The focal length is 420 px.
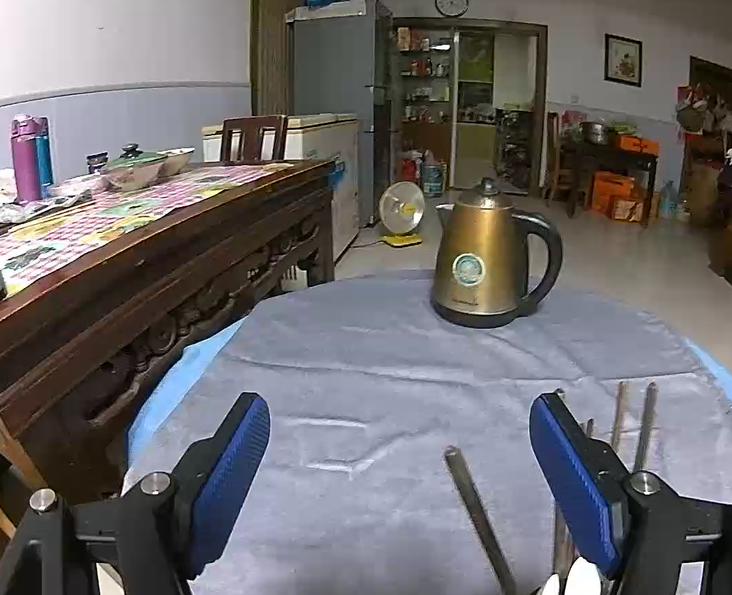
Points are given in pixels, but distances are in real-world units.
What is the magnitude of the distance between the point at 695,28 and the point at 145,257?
5529 millimetres

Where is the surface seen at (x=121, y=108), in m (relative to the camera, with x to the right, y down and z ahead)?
(-1.017, -0.758, 1.382)

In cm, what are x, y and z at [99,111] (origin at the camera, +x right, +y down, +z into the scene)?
(-104.7, -70.3, 126.6)

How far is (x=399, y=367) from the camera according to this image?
0.56 metres

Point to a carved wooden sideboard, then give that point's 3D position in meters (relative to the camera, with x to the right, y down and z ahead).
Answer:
[124, 271], at (-0.288, -0.029, 0.440)

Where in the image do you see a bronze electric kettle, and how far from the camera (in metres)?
[489,257], 0.615 metres

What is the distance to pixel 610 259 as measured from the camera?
102.36 inches

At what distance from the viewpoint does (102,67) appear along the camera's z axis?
47.62 inches

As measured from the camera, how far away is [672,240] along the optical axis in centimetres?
306.9

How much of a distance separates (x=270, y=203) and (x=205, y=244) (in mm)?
214

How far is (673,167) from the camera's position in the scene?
12.060ft

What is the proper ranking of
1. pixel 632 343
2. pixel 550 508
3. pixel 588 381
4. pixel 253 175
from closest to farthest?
pixel 550 508, pixel 588 381, pixel 632 343, pixel 253 175

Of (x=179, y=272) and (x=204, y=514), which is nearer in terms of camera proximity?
(x=204, y=514)

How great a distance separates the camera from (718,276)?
7.542ft

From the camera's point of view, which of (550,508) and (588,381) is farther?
(588,381)

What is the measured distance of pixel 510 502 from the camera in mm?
350

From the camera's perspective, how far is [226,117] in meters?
2.15

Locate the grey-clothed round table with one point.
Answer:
(370,367)

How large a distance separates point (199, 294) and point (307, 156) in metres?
1.38

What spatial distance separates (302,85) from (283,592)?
3.13 m
